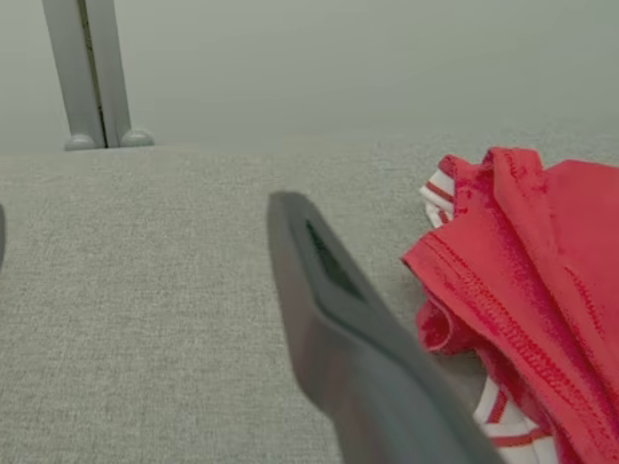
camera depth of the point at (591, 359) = 0.250 meters
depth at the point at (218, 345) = 0.287 meters
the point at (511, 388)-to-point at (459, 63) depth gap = 0.480 meters
